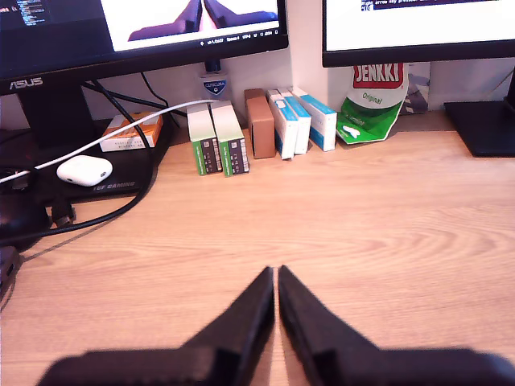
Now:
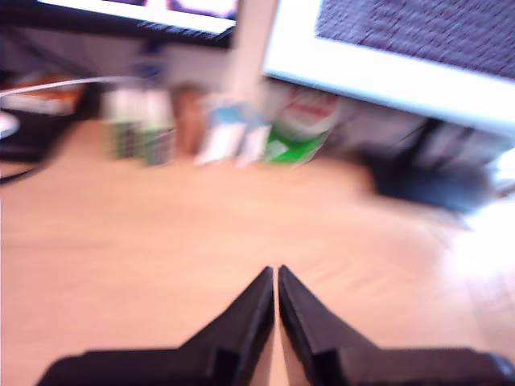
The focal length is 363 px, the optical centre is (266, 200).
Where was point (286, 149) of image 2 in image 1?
[361, 131]
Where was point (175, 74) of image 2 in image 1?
[237, 86]
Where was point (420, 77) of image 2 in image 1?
[496, 17]
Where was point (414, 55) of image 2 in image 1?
out of view
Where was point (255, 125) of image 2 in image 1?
[321, 116]
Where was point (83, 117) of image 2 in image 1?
[166, 144]
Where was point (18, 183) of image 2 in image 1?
[124, 214]
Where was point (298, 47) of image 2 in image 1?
[352, 23]
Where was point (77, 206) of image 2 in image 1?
[174, 225]
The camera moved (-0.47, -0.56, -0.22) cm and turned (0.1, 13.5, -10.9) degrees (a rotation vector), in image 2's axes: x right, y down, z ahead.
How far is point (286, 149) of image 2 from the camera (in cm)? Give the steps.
Same point in image 1: (361, 131)
Lens distortion: small
Corrected for the turn = (361, 131) rotated by (-0.1, -13.5, 10.9) degrees = (285, 145)
Parallax in y = 145 - 149 = -4 px, too small to triangulate
Depth by eye ≈ 53.5 cm
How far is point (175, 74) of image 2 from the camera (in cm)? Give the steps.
Same point in image 1: (237, 86)
Lens distortion: small
Corrected for the turn = (237, 86) rotated by (-0.1, -13.5, 10.9) degrees = (172, 70)
Parallax in y = 70 - 74 = -4 px, too small to triangulate
Depth by eye ≈ 56.7 cm
